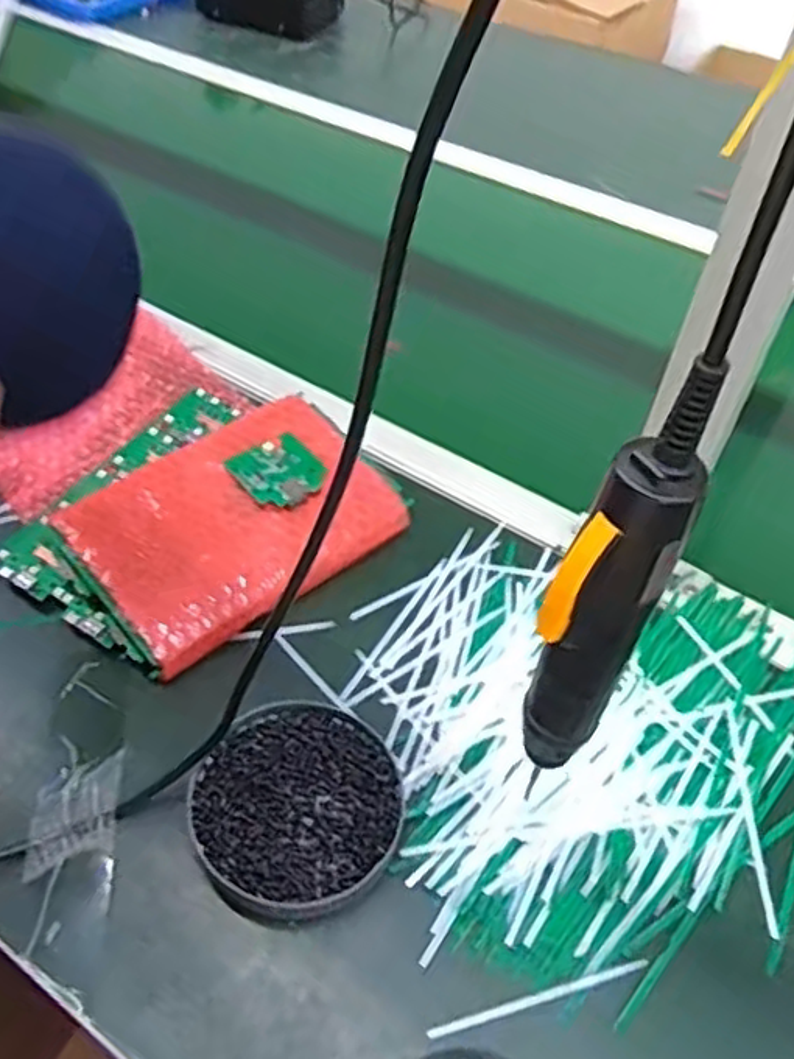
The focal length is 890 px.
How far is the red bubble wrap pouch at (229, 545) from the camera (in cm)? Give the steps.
Opposite edges: (119, 615), (364, 462)
True size across the line of sight ≈ 19.6 cm
Size in pixels = √((364 - 119)² + (615 - 462)²) = 289 px
Depth = focal length · true size / size in pixels = 890 · 19.6 / 289 = 60.4 cm
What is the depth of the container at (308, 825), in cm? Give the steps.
Opposite edges: (295, 701), (295, 922)
True size across the line of sight ≈ 12.0 cm
Size in pixels = 922 - 701 = 221 px
Depth = focal length · true size / size in pixels = 890 · 12.0 / 221 = 48.3 cm
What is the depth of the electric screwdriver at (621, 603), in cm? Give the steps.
Opposite edges: (689, 455), (535, 765)
True size across the line of sight ≈ 13.4 cm
Size in pixels = √((689 - 535)² + (765 - 455)²) = 346 px
Depth = focal length · true size / size in pixels = 890 · 13.4 / 346 = 34.5 cm
